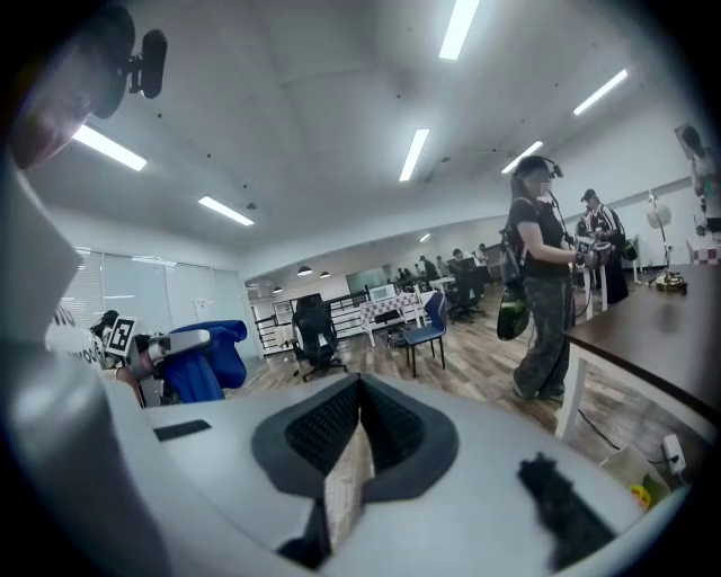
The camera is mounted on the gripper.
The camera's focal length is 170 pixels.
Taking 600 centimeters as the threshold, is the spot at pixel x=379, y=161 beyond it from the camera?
no
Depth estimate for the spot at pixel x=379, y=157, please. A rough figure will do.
Its depth is about 307 centimeters.
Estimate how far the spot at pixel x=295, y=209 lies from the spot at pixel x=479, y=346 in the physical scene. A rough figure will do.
Roughly 477 centimeters.
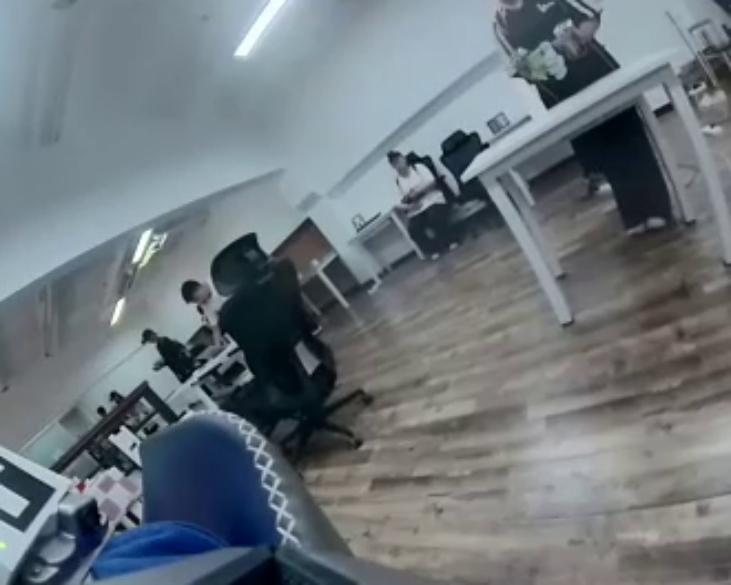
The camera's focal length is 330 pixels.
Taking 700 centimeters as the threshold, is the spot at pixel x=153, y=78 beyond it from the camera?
no
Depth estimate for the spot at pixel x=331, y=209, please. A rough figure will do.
Its depth is about 498 centimeters.
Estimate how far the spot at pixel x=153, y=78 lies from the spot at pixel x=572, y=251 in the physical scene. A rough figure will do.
Roughly 403 centimeters.
